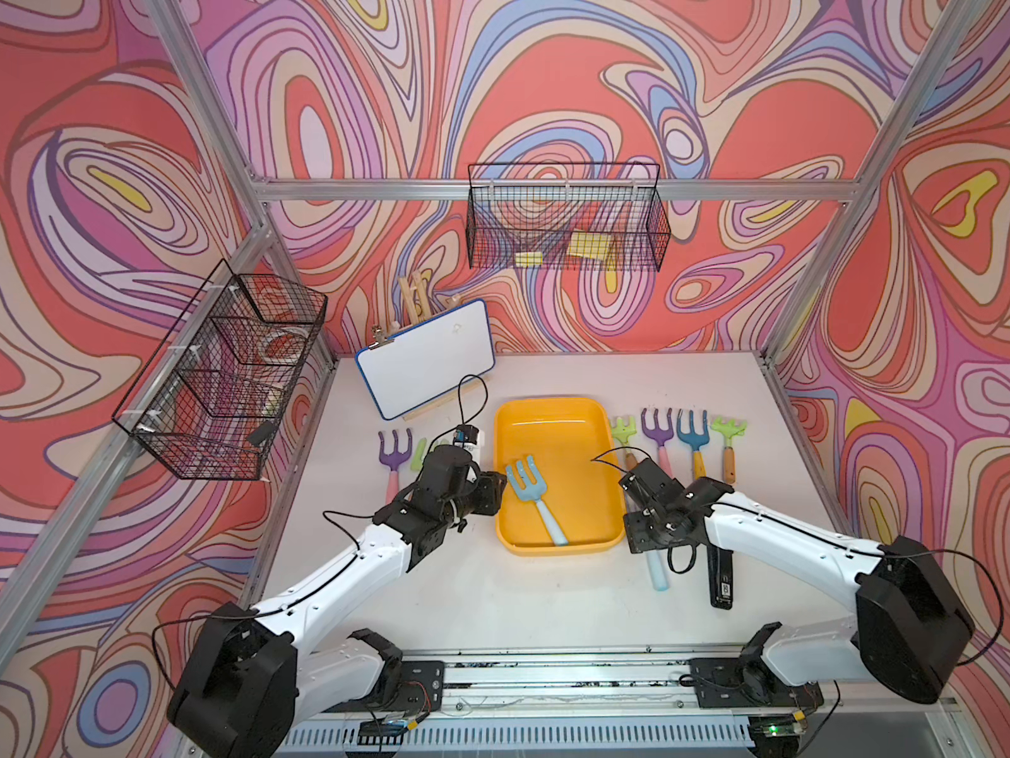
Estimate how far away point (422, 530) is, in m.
0.59
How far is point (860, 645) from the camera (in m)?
0.45
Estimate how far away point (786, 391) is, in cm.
120.7
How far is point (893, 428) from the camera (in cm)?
83.6
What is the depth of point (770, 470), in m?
1.00
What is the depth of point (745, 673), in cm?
66.9
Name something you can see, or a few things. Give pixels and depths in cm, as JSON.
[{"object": "wooden easel stand", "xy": [414, 303], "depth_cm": 92.8}, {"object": "blue framed whiteboard", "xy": [410, 368], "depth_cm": 93.3}]
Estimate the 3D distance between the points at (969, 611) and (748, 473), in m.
0.39
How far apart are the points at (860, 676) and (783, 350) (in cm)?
88.9
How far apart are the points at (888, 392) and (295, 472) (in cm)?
123.2
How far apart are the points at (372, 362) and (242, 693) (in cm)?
61.2
